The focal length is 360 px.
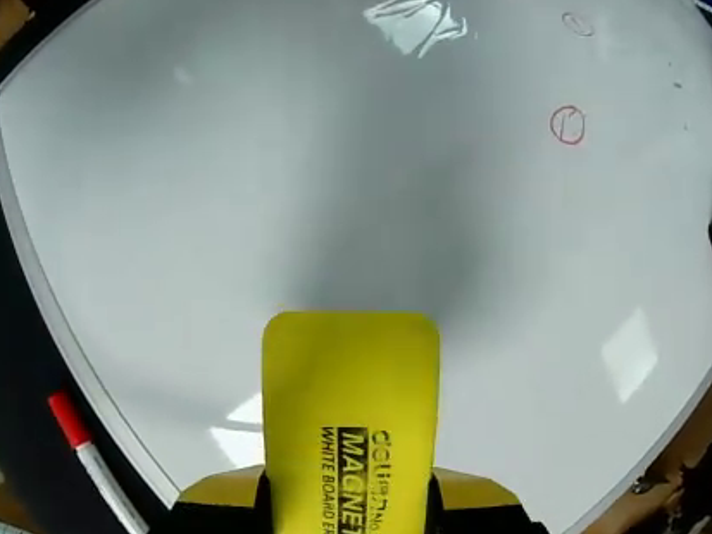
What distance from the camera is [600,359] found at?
196 mm

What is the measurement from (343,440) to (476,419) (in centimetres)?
13.3

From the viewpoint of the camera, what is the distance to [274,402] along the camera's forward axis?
0.283 feet

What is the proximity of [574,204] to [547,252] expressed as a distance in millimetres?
41

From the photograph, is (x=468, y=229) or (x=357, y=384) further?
(x=468, y=229)

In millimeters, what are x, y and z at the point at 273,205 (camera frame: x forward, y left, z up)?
(186, 43, 33)

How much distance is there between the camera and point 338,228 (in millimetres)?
187

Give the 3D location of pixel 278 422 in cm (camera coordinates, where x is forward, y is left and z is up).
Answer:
(8.5, 2.0, -3.9)

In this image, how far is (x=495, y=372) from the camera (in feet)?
0.620

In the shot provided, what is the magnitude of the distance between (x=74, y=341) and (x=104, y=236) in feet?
0.221

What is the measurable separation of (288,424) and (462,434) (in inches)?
5.48

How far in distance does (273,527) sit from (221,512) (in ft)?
0.064

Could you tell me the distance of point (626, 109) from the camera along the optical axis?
8.37 inches

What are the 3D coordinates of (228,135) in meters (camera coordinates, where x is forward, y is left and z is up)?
(0.187, 0.070, 0.076)

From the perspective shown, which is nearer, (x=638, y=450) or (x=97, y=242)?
(x=97, y=242)

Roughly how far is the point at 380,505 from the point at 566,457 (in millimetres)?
186

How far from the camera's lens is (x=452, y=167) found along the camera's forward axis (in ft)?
0.639

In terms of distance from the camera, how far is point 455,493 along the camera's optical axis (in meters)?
0.078

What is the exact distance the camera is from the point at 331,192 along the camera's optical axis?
18.8 cm

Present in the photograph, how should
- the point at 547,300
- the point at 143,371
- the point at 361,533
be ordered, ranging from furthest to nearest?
the point at 547,300 → the point at 143,371 → the point at 361,533

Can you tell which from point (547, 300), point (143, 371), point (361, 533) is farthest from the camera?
point (547, 300)

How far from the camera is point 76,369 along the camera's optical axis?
0.169 metres

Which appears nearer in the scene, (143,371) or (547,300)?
(143,371)
